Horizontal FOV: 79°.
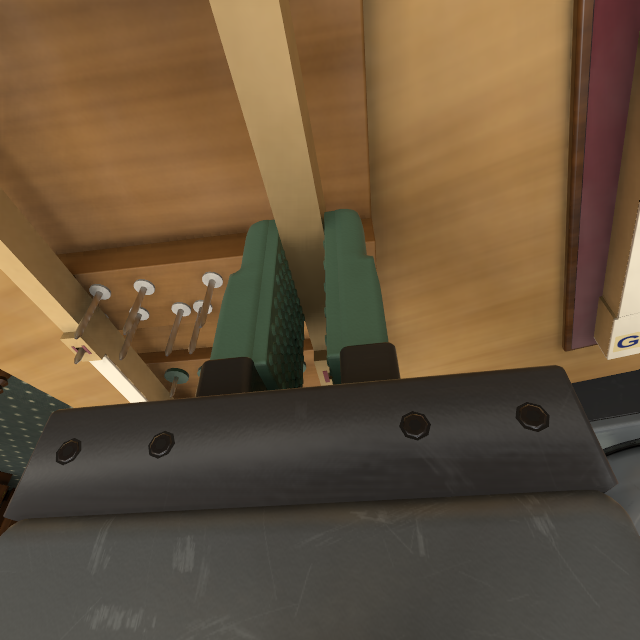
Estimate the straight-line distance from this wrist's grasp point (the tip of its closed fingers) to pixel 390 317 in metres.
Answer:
0.179

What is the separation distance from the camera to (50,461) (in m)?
0.069

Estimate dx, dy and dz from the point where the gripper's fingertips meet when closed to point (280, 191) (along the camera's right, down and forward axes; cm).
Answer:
(-0.8, -1.3, -3.0)

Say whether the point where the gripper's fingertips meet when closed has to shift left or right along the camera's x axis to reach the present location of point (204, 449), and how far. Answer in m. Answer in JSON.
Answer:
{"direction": "left", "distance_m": 0.017}

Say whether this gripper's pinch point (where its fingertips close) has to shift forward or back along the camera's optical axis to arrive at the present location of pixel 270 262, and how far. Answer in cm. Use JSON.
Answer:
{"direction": "back", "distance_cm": 2.6}

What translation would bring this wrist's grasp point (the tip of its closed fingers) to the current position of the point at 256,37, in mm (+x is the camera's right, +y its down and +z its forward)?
(-10, -35, -54)

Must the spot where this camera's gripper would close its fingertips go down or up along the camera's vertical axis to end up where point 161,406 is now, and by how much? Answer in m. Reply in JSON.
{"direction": "down", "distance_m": 0.036}

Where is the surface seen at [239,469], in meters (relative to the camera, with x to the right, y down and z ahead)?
(-0.013, 0.024, 0.062)

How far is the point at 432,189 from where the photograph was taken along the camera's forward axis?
218 mm

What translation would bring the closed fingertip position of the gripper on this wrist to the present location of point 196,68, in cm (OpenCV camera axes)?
(-4.9, -8.6, 3.3)

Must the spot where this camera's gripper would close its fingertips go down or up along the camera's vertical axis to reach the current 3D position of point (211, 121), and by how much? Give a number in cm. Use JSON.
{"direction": "up", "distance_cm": 7.2}

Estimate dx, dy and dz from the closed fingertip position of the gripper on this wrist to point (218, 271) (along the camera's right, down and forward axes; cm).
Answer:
(-5.5, -0.7, 8.8)

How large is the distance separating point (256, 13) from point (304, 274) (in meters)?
0.066

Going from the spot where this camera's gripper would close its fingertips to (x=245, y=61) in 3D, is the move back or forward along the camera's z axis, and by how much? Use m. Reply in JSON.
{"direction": "back", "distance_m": 0.051}

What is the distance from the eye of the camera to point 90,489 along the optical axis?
6.4cm

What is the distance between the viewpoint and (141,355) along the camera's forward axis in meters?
0.309

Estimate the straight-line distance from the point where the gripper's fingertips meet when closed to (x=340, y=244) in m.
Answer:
0.028

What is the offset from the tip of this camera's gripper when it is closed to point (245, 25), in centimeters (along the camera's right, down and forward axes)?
(-1.2, -3.6, -5.6)
